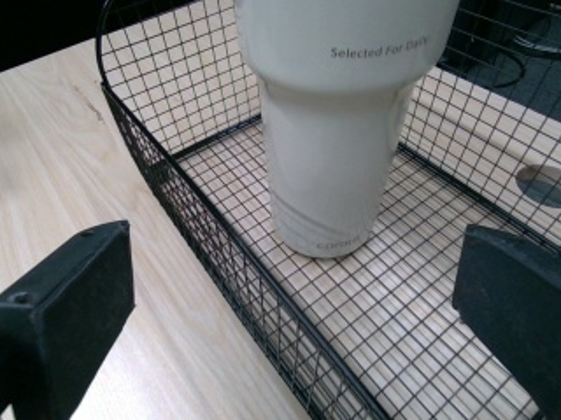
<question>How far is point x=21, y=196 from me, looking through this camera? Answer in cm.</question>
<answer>33.7 cm</answer>
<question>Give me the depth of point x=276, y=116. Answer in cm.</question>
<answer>19.3 cm</answer>
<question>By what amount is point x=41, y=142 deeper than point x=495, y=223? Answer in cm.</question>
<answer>9.1 cm</answer>
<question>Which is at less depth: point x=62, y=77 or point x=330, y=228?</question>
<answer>point x=330, y=228</answer>
